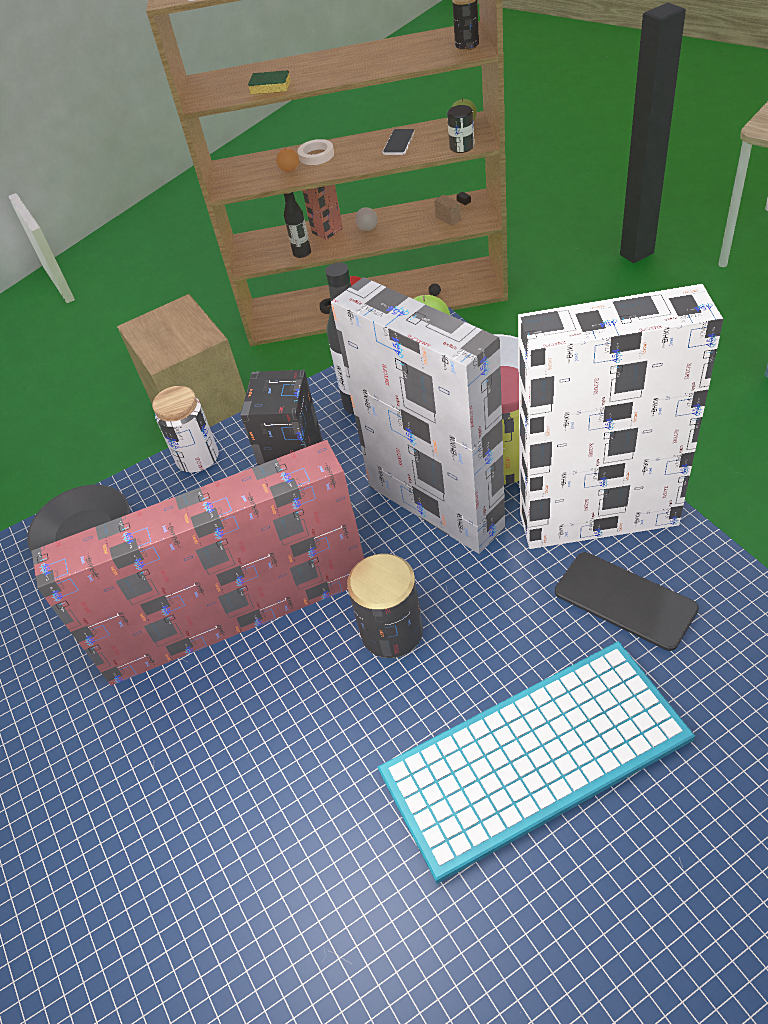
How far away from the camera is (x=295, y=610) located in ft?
3.458

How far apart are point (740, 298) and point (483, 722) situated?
7.601ft

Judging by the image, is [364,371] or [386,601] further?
[364,371]

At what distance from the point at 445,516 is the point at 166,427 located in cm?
39.7

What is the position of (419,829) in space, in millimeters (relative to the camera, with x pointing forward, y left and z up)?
(851, -35, -314)

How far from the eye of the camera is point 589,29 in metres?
4.193

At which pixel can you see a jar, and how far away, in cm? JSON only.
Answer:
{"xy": [185, 428], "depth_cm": 116.1}

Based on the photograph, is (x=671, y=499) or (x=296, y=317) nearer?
(x=671, y=499)

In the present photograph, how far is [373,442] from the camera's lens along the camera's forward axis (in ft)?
3.543

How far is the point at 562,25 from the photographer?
4.261 meters

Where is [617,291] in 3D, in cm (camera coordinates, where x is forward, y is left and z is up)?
(287.2, -77.9, 73.5)

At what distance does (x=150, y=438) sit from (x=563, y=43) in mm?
2941

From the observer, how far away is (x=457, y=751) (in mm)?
898

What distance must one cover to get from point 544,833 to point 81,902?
466mm

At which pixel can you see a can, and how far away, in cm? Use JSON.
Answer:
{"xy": [386, 605], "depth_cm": 91.3}

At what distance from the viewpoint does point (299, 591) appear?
1031 millimetres

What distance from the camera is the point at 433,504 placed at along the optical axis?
1.075 meters

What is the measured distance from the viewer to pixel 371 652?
998mm
